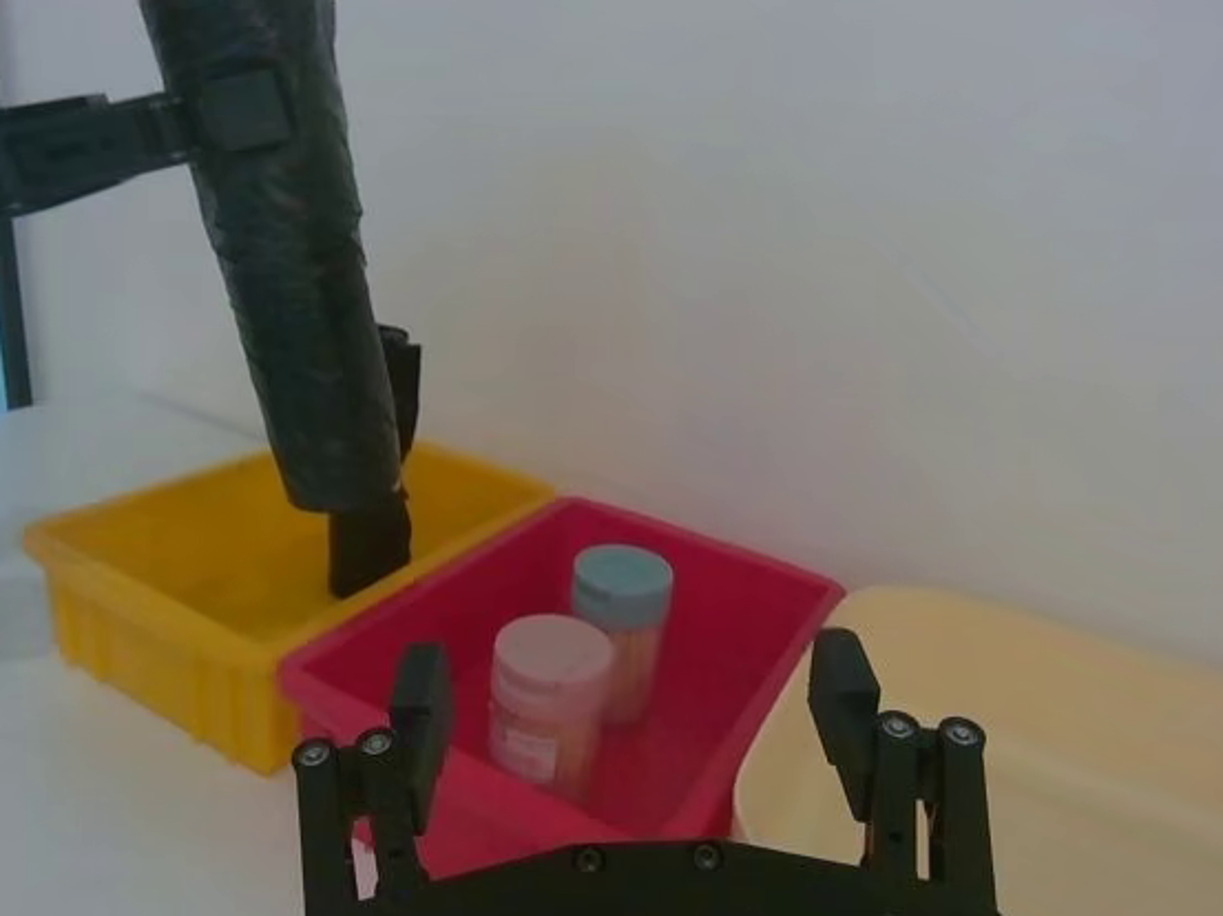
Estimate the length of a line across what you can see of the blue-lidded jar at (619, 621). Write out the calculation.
Physical size ≈ 8.8 cm
Endpoints: (612, 722), (625, 546)
Apparent size = √((625 - 612)² + (722 - 546)²) = 176 px
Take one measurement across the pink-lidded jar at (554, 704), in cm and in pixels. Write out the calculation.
Physical size ≈ 4.6 cm
Endpoints: (492, 694), (603, 712)
Apparent size = √((603 - 492)² + (712 - 694)²) = 112 px
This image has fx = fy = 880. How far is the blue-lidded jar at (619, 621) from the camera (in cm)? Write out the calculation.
Distance = focal length × physical size / apparent size = 880 × 8.8 / 176 = 44.0 cm
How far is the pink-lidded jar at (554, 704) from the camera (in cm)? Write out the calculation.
Distance = focal length × physical size / apparent size = 880 × 4.6 / 112 = 36.1 cm
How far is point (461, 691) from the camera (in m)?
0.452
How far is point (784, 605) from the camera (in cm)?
47.7
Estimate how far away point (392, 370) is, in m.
0.470
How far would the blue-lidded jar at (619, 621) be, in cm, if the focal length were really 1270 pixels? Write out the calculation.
Distance = focal length × physical size / apparent size = 1270 × 8.8 / 176 = 63.5 cm
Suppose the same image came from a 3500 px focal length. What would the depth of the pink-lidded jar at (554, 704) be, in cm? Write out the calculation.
Distance = focal length × physical size / apparent size = 3500 × 4.6 / 112 = 143.7 cm
